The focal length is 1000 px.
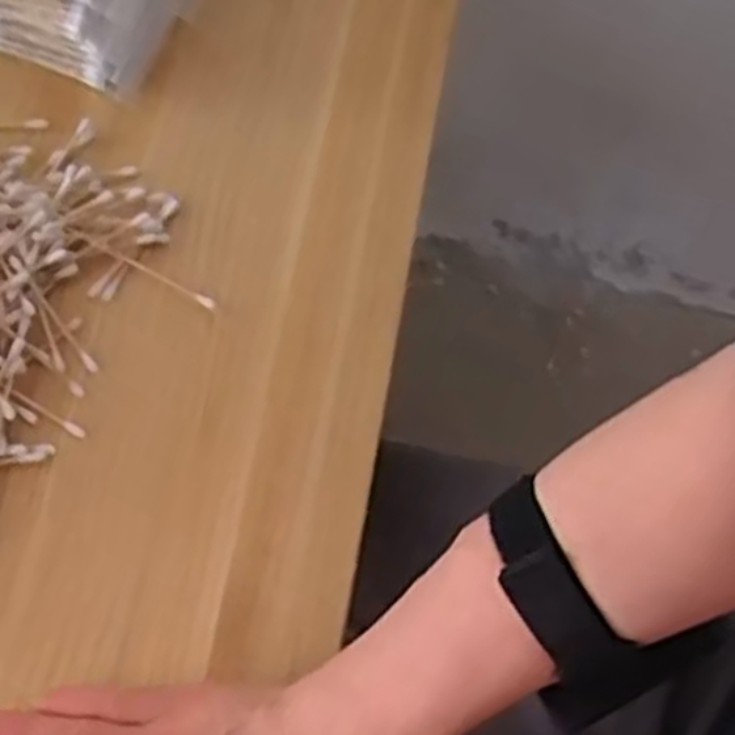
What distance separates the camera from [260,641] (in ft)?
1.40

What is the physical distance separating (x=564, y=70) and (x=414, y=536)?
0.36 meters

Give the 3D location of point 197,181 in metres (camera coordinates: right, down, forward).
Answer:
(-0.089, -0.093, 0.522)

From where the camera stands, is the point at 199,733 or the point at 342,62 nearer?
the point at 199,733

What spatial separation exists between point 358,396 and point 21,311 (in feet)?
0.54

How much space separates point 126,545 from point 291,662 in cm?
9.1

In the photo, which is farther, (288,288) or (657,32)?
(657,32)

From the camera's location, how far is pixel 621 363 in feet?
3.13

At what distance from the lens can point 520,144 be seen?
82.1cm

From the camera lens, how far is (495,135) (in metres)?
0.82

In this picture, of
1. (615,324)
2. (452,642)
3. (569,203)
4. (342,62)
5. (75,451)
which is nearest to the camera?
(452,642)

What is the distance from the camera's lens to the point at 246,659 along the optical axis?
1.382 ft

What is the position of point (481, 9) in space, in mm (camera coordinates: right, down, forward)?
(69, -229, 718)

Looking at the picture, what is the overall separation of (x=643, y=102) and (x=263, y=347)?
1.250 ft

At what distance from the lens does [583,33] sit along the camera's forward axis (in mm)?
699

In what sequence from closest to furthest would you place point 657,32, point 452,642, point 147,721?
1. point 452,642
2. point 147,721
3. point 657,32

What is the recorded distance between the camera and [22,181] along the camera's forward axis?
49.0cm

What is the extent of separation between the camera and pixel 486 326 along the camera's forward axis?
0.96 m

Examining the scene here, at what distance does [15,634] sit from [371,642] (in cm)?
16.3

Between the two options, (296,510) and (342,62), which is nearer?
(296,510)

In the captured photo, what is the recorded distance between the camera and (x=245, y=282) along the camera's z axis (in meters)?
0.50

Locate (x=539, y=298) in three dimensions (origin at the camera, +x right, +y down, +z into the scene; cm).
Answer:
(14.9, -5.7, 95.6)

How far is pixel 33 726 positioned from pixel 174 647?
0.07 m
